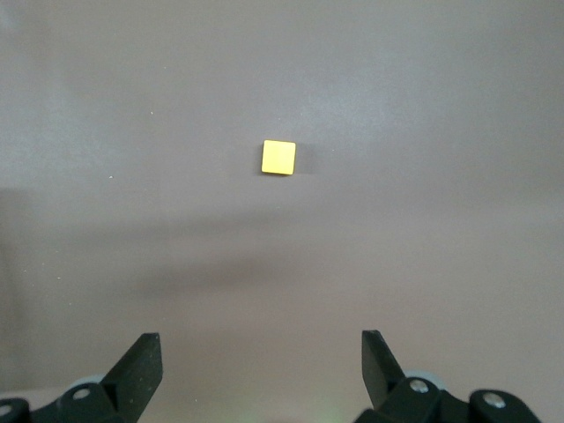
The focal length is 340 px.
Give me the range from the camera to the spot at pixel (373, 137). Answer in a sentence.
The spot at pixel (373, 137) lies at roughly 0.582 m from the camera.
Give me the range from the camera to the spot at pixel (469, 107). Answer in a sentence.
The spot at pixel (469, 107) lies at roughly 0.570 m from the camera.
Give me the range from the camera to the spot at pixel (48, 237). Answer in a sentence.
The spot at pixel (48, 237) lies at roughly 0.624 m from the camera.
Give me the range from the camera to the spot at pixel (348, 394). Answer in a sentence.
The spot at pixel (348, 394) lies at roughly 0.661 m from the camera.
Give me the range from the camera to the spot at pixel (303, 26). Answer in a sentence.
The spot at pixel (303, 26) lies at roughly 0.557 m from the camera.
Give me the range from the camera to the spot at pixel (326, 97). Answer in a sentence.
The spot at pixel (326, 97) lies at roughly 0.574 m from the camera.
